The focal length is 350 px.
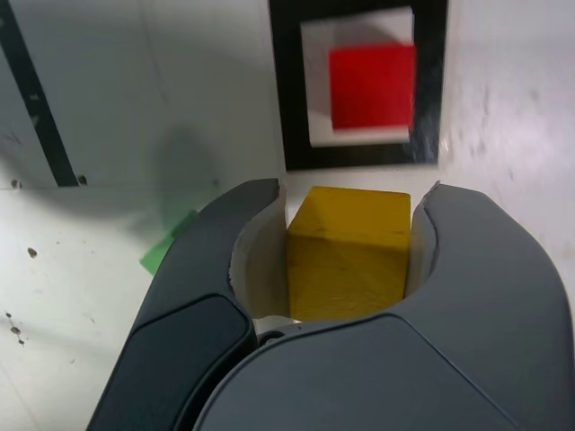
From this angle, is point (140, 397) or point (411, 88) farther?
point (411, 88)

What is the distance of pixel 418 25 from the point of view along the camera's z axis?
0.191 meters

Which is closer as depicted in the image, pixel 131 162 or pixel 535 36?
pixel 535 36

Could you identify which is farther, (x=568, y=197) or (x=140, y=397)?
(x=568, y=197)

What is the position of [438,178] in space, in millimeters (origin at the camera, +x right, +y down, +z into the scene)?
(99, -24, 224)

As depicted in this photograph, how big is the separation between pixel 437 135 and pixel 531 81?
0.177ft

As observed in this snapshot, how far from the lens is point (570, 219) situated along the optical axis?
0.219m

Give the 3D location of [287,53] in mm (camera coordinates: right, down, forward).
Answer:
(2, -97, 209)

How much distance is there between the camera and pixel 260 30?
20.6 cm

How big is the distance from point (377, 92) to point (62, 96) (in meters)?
0.220

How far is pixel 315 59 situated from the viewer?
0.208 metres

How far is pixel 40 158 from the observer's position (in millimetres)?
274

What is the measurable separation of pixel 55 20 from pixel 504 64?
0.905 feet

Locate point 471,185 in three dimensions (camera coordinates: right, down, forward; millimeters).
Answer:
(118, -19, 222)

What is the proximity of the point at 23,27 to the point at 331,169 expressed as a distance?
22.6cm

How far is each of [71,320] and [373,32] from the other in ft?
1.212

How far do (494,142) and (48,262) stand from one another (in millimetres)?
373

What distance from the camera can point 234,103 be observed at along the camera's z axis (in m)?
0.228

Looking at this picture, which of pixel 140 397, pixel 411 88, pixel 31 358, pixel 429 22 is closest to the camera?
pixel 140 397

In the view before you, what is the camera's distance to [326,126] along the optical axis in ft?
0.732

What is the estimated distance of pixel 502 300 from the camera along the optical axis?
0.208 feet

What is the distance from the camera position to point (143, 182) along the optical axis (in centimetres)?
26.6

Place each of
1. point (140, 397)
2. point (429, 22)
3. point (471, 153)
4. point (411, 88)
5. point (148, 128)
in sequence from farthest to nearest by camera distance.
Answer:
point (148, 128), point (471, 153), point (429, 22), point (411, 88), point (140, 397)
